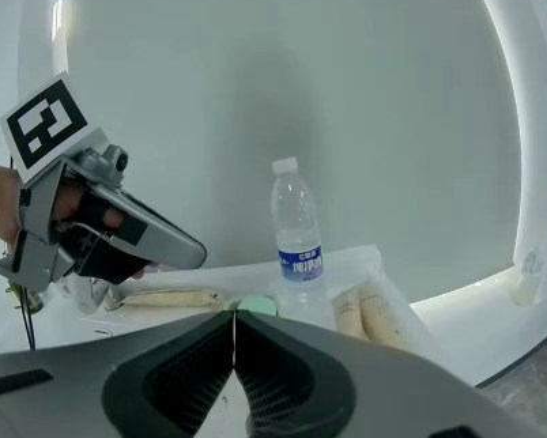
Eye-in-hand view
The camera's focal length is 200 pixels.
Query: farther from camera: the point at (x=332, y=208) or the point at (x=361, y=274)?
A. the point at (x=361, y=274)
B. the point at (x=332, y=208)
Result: B. the point at (x=332, y=208)
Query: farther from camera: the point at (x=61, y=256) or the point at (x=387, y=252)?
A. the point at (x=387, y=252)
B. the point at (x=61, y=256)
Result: A. the point at (x=387, y=252)
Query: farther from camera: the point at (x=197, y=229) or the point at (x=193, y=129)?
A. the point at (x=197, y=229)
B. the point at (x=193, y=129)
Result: A. the point at (x=197, y=229)
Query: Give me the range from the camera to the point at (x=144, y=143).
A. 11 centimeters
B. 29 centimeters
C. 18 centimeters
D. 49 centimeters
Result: D. 49 centimeters
